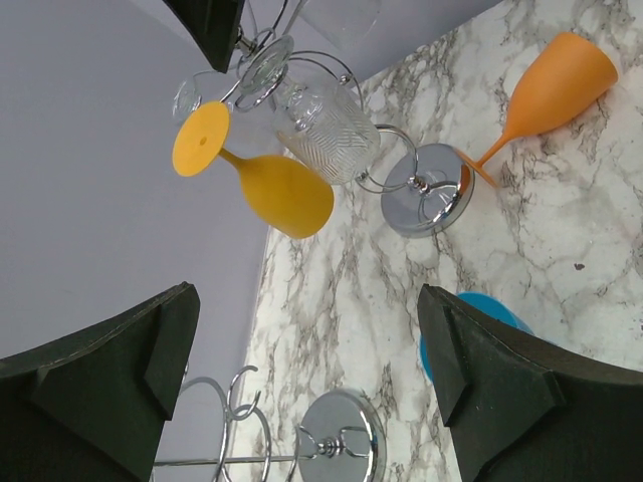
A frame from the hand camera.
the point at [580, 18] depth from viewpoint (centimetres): 51.1
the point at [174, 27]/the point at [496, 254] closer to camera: point at [496, 254]
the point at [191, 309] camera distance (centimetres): 14.4
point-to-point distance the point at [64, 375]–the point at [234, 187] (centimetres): 78.0
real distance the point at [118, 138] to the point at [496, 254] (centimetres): 62.6
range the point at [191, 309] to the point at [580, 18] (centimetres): 62.1
